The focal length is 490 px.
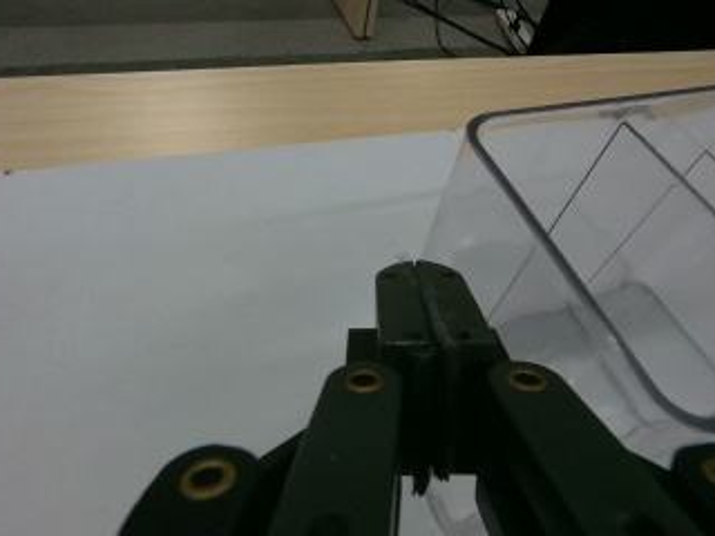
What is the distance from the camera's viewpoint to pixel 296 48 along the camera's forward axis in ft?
4.955

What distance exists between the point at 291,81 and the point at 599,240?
204 mm

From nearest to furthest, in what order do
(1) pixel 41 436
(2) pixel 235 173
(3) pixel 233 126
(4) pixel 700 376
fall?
1. (1) pixel 41 436
2. (4) pixel 700 376
3. (2) pixel 235 173
4. (3) pixel 233 126

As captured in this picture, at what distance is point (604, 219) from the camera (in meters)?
0.173

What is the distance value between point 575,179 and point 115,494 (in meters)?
0.167

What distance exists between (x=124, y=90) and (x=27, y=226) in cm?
11.9

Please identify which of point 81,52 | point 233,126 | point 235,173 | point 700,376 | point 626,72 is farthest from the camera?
point 81,52

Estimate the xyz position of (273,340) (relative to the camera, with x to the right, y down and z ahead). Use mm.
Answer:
(-29, 25, 170)

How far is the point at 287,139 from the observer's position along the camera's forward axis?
0.263 metres

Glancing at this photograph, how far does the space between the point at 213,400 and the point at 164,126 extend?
0.165 meters

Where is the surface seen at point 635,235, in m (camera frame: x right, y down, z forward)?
(0.105, -0.012, 0.178)

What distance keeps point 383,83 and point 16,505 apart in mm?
274

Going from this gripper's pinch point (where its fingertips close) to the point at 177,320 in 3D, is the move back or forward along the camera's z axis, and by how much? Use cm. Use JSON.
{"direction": "forward", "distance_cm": 5.7}

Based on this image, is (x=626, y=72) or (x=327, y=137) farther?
(x=626, y=72)

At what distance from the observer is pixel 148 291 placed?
0.176 meters

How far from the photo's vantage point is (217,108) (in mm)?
272

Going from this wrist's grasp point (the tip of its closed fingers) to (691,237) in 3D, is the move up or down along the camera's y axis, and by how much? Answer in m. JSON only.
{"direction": "up", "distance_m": 0.019}

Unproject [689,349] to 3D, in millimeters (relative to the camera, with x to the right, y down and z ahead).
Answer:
(129, 32, 183)

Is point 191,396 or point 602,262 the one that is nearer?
point 191,396

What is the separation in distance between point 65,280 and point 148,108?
5.04 inches

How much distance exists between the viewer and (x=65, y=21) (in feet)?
4.663

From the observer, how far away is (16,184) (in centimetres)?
19.7

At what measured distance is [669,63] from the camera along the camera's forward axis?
1.254 feet

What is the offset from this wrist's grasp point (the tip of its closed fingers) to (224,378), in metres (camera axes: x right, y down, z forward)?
(-0.057, 0.029, 0.047)

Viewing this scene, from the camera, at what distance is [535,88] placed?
331mm

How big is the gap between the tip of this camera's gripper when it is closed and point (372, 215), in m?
0.104

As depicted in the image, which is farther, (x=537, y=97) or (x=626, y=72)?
(x=626, y=72)
